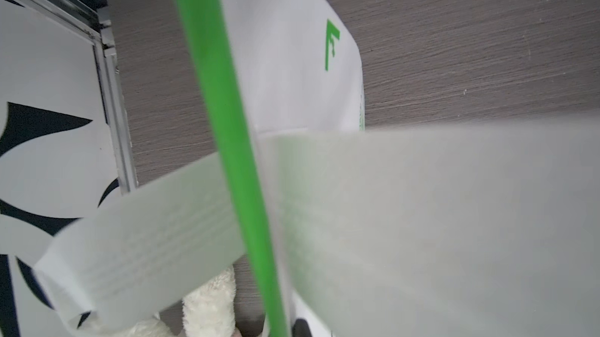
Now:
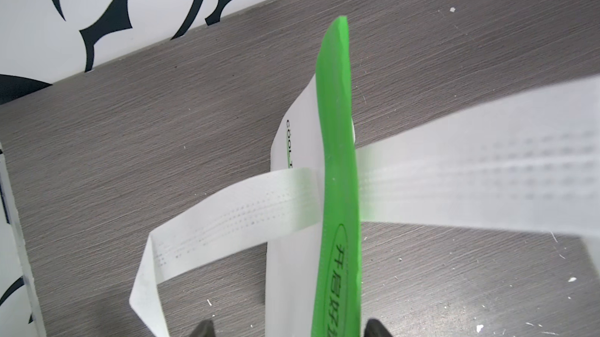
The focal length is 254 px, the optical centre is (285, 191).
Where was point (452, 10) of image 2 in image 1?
out of view
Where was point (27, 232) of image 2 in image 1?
[134, 136]
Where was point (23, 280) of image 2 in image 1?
[118, 181]
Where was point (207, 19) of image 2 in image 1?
out of view
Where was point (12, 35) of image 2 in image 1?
out of view
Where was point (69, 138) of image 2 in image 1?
[183, 42]
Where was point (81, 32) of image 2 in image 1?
out of view
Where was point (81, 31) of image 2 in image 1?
out of view
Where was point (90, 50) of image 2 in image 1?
out of view
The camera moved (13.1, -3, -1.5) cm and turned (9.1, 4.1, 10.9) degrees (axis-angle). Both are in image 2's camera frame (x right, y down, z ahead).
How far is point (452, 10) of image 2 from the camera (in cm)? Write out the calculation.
Same point in image 1: out of view, so can't triangulate
Depth ≈ 36.7 cm
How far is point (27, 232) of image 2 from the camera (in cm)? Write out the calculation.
Same point in image 1: (134, 136)
Lens distortion: small
With the camera's turn undone = (134, 136) rotated by (-9.1, -4.1, -10.9) degrees = (106, 207)
Parallax in x = 106 - 27 = 79 px
Pixels from centre = 106 - 285 = -179 px
Depth = (focal length * move right - pixels from centre * move ahead) / parallax = (254 * 13.1 - (-179) * (-1.5)) / 79 = (3327.4 - 268.5) / 79 = 3058.9 / 79 = 38.7 cm
